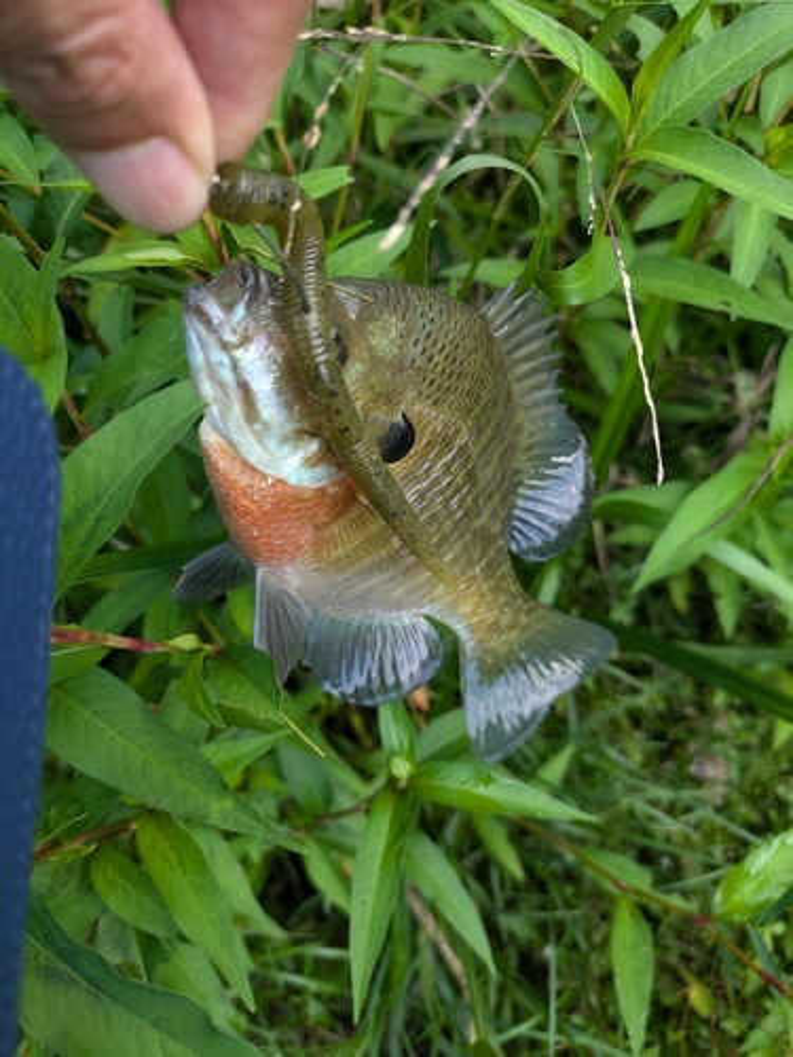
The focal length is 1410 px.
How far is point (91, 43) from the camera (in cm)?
24.4
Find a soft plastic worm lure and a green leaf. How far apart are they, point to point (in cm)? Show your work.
Soft plastic worm lure: pixel (320, 341), depth ≈ 27.5 cm
Green leaf: pixel (144, 755), depth ≈ 28.7 cm
Difference across the image ≈ 9.1 cm
Depth difference = 28.7 − 27.5 = 1.2 cm
Straight-line distance = √(difference across the image² + depth difference²) = √(9.1² + 1.2²) = 9.2 cm
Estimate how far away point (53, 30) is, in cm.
24.2
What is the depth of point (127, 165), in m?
0.263
